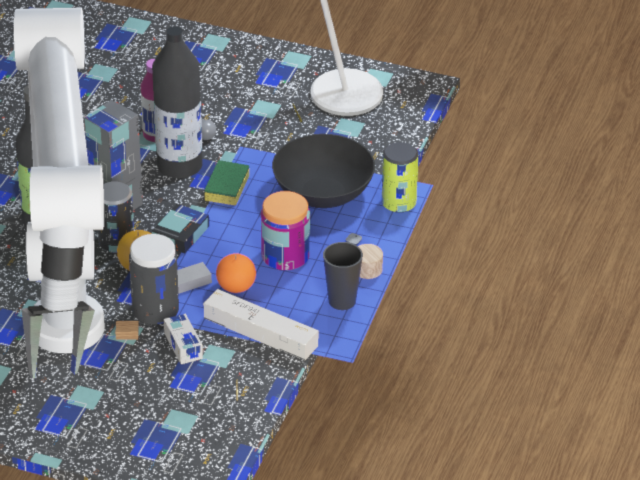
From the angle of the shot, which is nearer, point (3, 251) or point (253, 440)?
point (253, 440)

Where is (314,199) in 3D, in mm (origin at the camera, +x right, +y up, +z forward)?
(-10, 75, 4670)

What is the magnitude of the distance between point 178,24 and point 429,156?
3.364 ft

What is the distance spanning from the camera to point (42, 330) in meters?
4.425

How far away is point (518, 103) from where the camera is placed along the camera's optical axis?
6187 mm

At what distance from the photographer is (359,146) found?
188.50 inches

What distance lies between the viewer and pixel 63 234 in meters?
3.976

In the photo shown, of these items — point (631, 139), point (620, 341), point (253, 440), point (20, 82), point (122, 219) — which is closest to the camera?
point (253, 440)

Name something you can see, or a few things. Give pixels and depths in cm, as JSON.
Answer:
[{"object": "can", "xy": [116, 215], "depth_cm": 457.7}, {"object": "ball", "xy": [208, 129], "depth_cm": 487.3}]

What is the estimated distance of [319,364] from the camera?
17.934 ft

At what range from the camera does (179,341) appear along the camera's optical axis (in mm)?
4405

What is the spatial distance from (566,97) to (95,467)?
233.5 centimetres

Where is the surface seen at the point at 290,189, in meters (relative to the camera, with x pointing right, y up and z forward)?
(-0.055, 0.093, 4.681)

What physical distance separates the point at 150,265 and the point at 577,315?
148.0 centimetres

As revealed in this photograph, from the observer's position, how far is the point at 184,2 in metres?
6.512

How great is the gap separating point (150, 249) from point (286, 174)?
1.486 ft

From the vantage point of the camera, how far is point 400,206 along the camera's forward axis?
185.73 inches

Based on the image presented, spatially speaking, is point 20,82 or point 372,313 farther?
point 20,82
